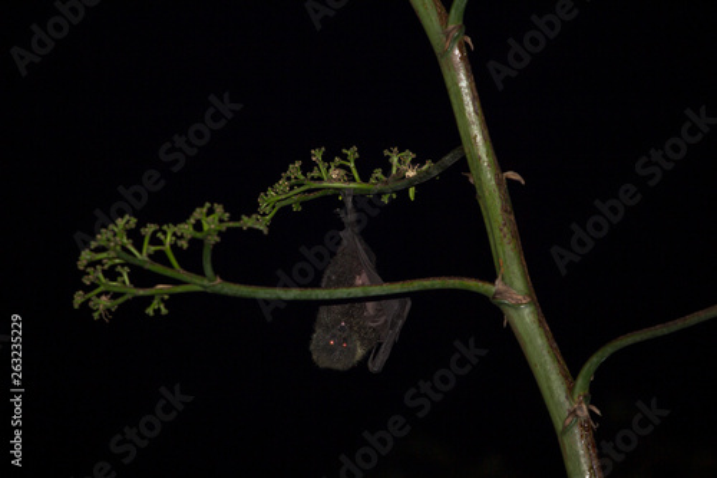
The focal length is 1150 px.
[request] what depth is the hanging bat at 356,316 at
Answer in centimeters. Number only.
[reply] 119.7
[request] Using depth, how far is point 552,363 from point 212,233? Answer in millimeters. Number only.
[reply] 292
